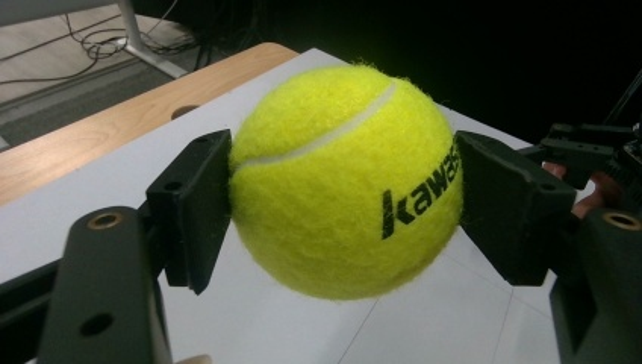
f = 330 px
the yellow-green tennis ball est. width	5.4 cm.
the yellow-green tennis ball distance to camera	6.2 cm.
